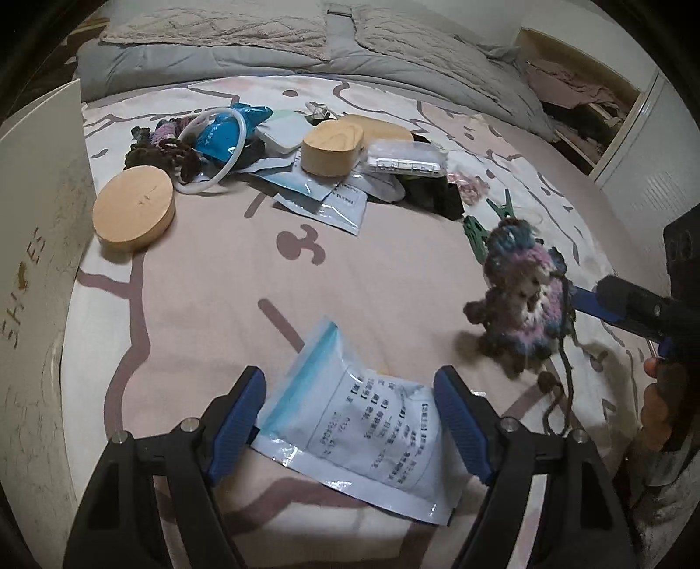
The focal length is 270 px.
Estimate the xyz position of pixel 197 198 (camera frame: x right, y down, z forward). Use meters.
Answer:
(-0.117, -0.080, 0.175)

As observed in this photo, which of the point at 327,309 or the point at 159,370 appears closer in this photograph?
the point at 159,370

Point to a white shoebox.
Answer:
[39,271]

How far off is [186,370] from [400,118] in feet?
1.516

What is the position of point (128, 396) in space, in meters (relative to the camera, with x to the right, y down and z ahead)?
(-0.104, 0.046, 0.091)

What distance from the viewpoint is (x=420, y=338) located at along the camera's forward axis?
145 mm

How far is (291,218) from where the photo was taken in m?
0.179

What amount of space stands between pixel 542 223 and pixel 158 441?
0.423 metres

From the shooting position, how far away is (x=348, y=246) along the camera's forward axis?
175 millimetres

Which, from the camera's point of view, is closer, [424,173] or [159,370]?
[159,370]

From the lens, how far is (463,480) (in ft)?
0.324

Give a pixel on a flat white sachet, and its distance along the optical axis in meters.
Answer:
[354, 420], 0.105 meters

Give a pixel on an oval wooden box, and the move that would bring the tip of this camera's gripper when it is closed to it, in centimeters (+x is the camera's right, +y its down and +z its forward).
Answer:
[332,146], offset (-1.1, -15.1, 4.9)

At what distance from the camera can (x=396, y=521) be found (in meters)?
0.089

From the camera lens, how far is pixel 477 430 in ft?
0.231

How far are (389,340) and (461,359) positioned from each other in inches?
1.77

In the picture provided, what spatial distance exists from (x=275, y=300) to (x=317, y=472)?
3.50 inches

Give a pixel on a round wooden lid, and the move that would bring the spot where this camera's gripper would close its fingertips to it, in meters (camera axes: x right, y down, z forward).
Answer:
(133, 210), offset (-0.144, -0.096, 0.001)

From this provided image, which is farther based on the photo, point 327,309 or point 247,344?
point 327,309

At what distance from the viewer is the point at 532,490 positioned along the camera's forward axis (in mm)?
97

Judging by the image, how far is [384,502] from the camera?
9.3 centimetres

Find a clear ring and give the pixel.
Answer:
(214,149)
